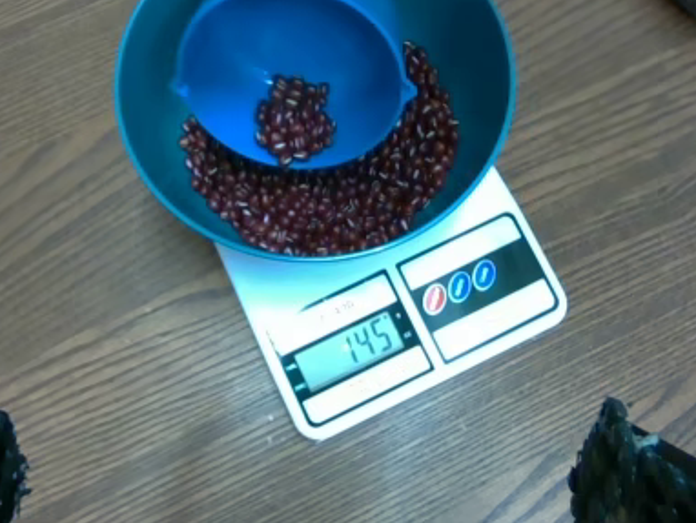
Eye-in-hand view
* **distance from camera to the blue bowl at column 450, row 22:** 279 millimetres.
* **L/R offset from the jaws to the blue bowl:** Right: 66 millimetres.
* **fingertips to the white scale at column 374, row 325 along approach axis:** 178 millimetres.
* **wrist frame vert delta from the gripper's centerline to the small blue scoop:** Up: 50 millimetres.
